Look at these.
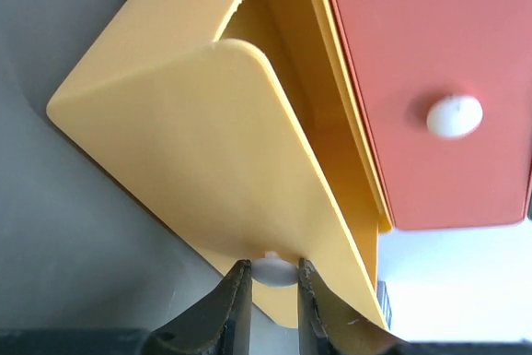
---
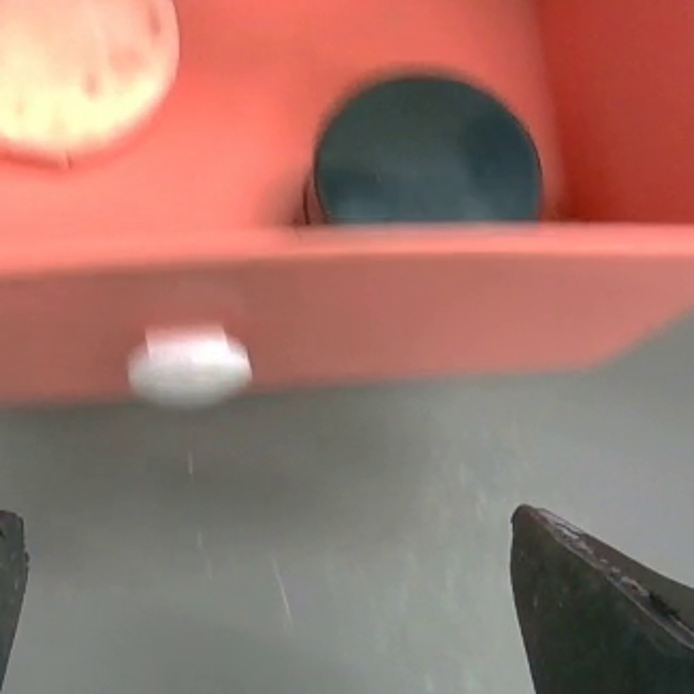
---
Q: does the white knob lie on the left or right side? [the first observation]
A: right
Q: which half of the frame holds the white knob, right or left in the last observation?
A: left
